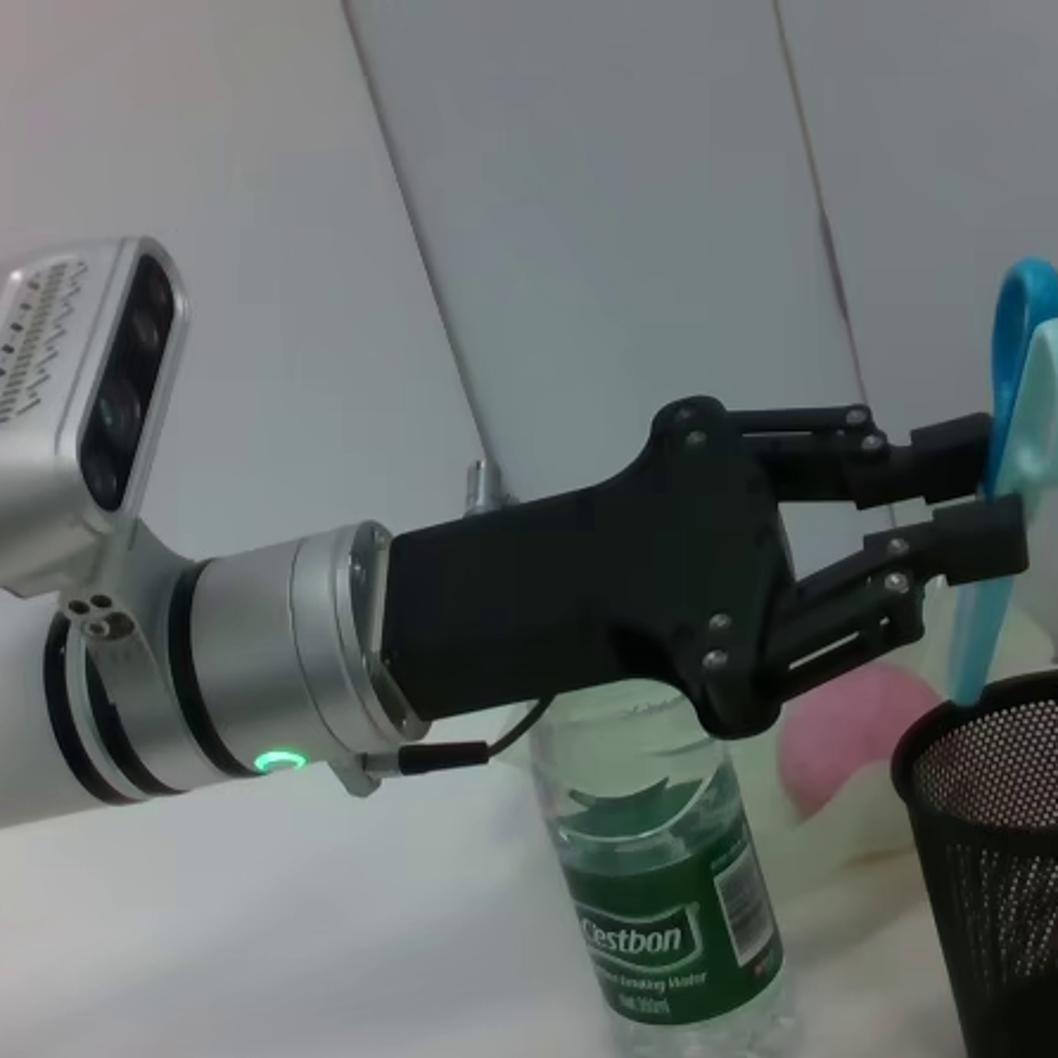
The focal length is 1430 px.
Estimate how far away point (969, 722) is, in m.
0.407
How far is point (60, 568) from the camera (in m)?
0.324
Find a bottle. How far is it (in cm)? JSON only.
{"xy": [636, 788], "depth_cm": 41.4}
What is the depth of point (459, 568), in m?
0.351
